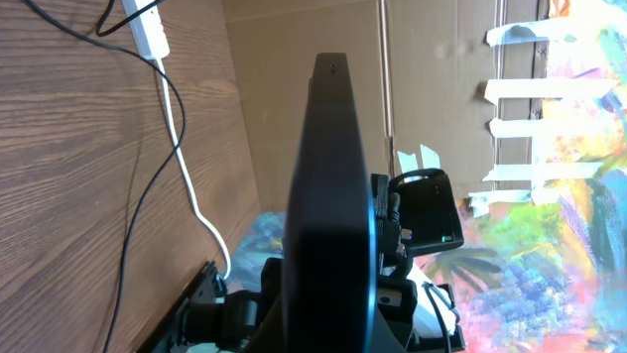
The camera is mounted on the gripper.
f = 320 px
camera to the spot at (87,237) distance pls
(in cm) Maybe 40.4 cm.
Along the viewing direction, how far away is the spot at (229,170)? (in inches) 33.9 in.
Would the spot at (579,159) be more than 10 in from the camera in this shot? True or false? True.
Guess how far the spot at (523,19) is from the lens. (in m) The depth is 0.846 m.
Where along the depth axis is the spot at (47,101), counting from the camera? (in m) The spot at (47,101) sits about 0.367 m away.
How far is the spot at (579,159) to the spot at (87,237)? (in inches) approx 46.4 in
